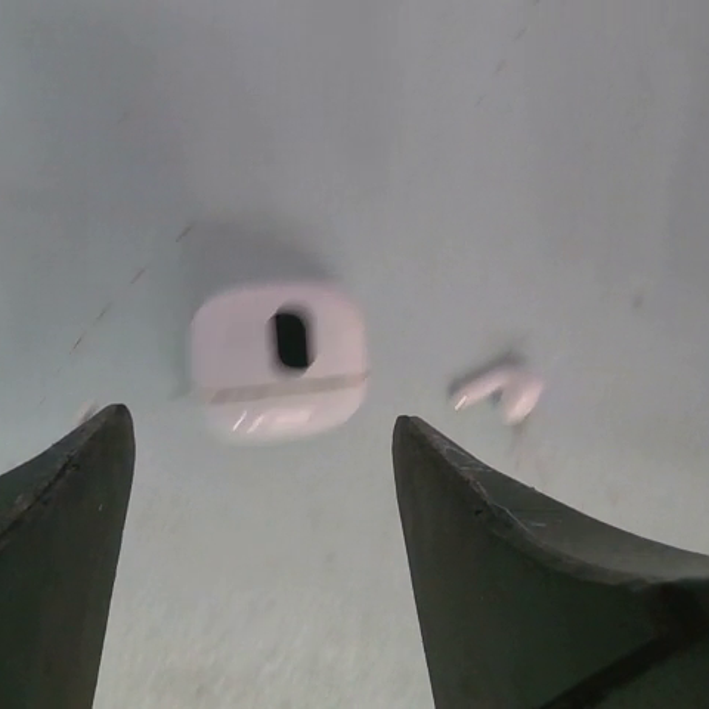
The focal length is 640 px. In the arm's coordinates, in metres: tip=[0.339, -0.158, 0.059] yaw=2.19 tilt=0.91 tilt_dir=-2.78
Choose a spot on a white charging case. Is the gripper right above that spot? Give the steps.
White charging case: at (279, 353)
Where the gripper would land: (225, 417)
Offset right in the image ~ 0.015 m
Offset up in the image ~ 0.018 m
Image right, in the arm's axes = (cos(yaw), sin(yaw)) = (cos(2.19), sin(2.19)) = (-0.580, 0.814)
Image up, in the arm's axes = (-sin(yaw), cos(yaw)) = (-0.814, -0.580)
Move = offset right * image right + offset up * image up = 0.015 * (-0.580, 0.814) + 0.018 * (-0.814, -0.580) = (-0.023, 0.002) m
New position = tip + move = (0.339, -0.158) + (-0.023, 0.002) = (0.316, -0.156) m
Length of the move = sqrt((-0.023)**2 + 0.002**2) = 0.023 m
Lined up (within 0.02 m)? 0.023 >= 0.02, so no
